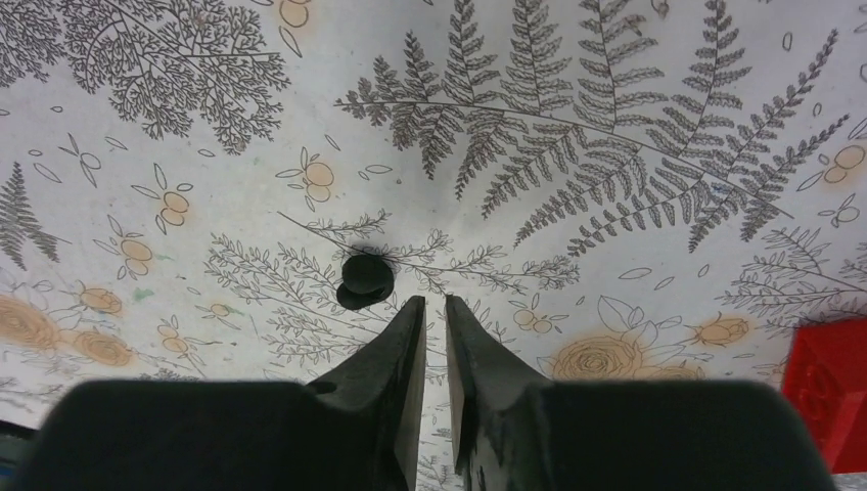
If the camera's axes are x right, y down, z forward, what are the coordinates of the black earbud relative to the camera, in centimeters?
(-2.9, 1.5, 17.6)
